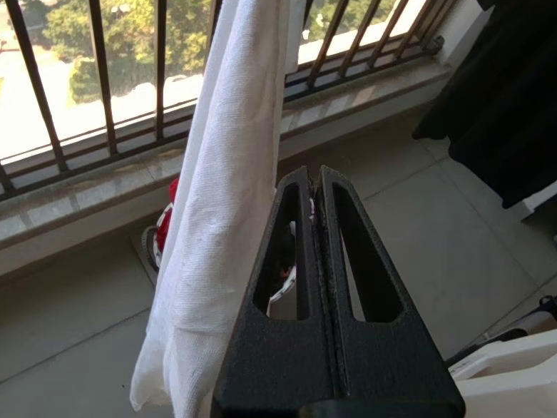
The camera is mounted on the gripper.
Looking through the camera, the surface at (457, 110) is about 38.2 inches away.
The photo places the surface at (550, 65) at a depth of 30.8 inches.
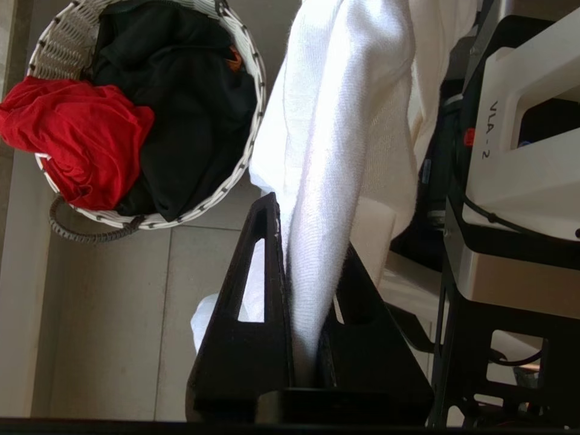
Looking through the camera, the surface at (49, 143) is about 21.3 inches away.
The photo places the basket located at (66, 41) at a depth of 24.0 inches.
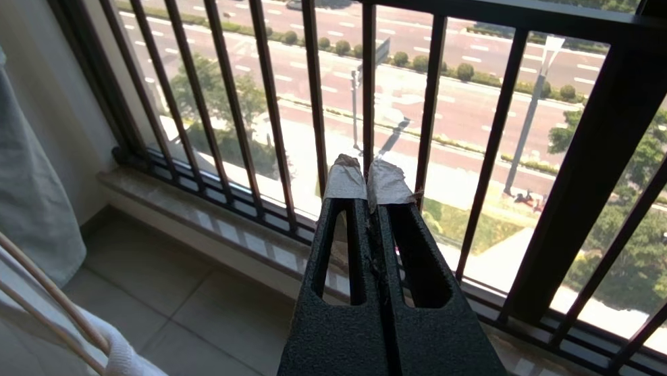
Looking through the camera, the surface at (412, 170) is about 38.5 inches away.
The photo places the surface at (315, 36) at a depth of 36.0 inches.
